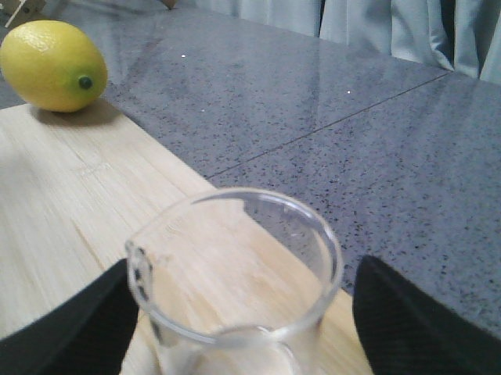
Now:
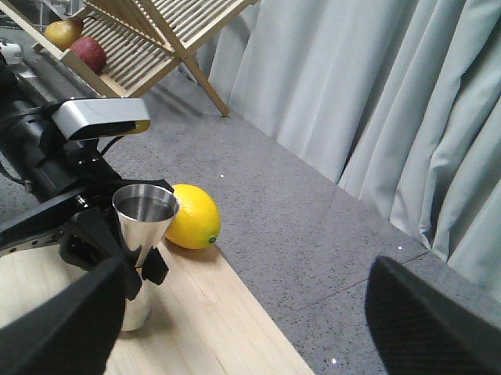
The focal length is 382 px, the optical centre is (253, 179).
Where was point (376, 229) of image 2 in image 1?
[373, 64]
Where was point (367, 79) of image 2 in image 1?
out of view
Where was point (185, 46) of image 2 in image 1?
out of view
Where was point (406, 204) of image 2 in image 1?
[408, 20]
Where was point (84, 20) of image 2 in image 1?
out of view
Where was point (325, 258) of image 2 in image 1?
[296, 102]
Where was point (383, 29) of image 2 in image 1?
out of view
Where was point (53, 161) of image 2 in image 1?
moved
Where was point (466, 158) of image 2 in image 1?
out of view
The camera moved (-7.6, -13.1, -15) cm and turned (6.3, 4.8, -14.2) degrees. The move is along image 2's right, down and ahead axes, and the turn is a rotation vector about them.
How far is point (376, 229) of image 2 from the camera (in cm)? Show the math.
In image 1: (373, 64)
Lens distortion: small
Without the rotation = (373, 64) rotated by (-6.3, -4.8, 14.2) degrees = (355, 138)
Parallax in y = 138 - 229 = -91 px
Pixels from centre = 138 - 179 = -41 px
Depth = (focal length × move down - pixels from centre × move ahead) / parallax = (382 × (-13.1) - (-41) × (-15)) / (-91) = (-5004.2 - 615) / (-91) = -5619.2 / (-91) = 61.7 cm
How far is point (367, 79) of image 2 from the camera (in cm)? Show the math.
In image 1: out of view, so can't triangulate
Depth by eye ≈ 66.7 cm
